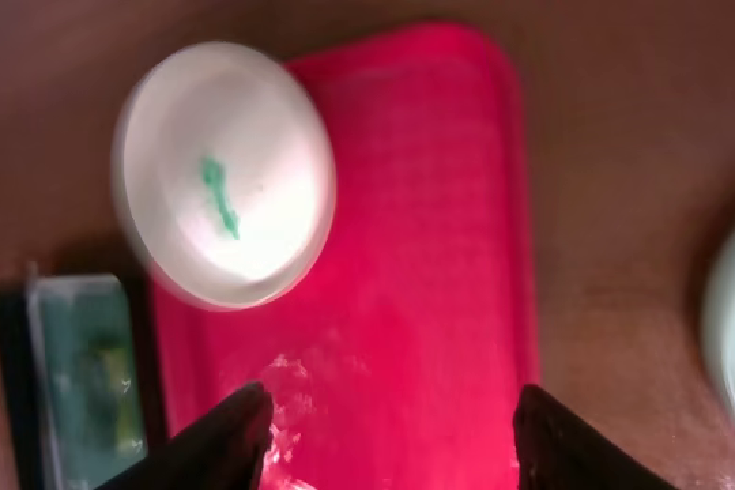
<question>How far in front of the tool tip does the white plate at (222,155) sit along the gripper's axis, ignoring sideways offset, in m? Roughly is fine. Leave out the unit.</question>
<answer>0.27</answer>
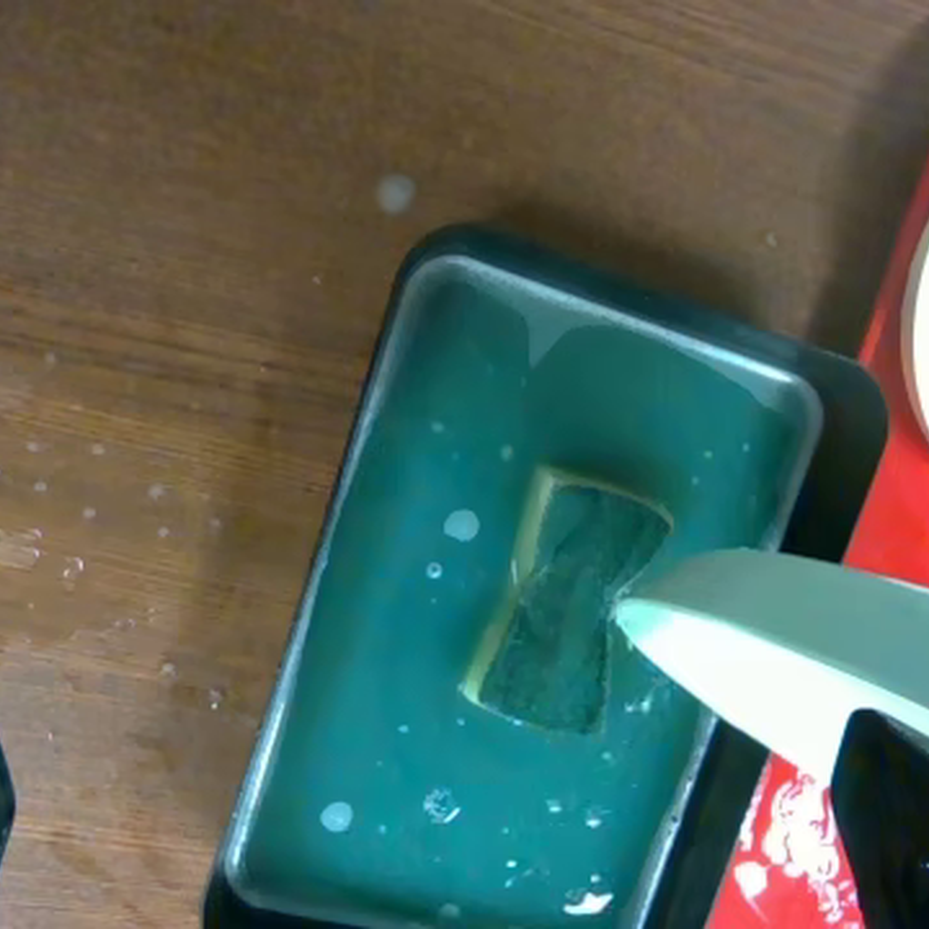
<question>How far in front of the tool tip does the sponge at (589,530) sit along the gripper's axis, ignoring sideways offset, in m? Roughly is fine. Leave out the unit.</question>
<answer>0.20</answer>
